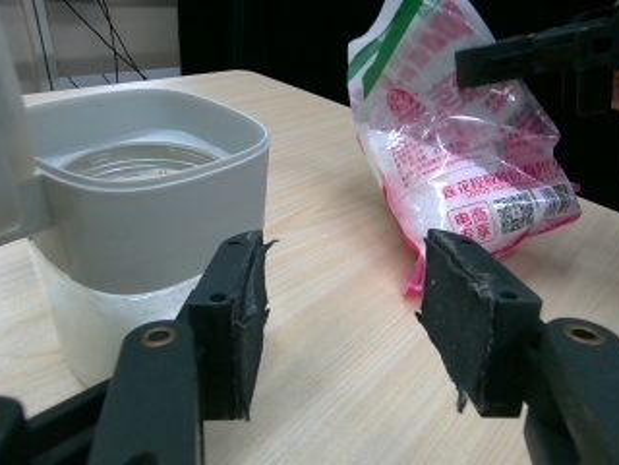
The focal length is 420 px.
point (486, 185) camera range - 262 mm.
estimated 3D distance, point (606, 78) to point (74, 33) - 1691 mm.
point (440, 365) depth estimate - 205 mm.
point (606, 78) camera range - 243 mm.
camera range to point (283, 417) - 171 mm.
range to point (74, 33) - 1468 mm.
point (329, 324) depth estimate - 218 mm.
range to point (250, 154) - 133 mm.
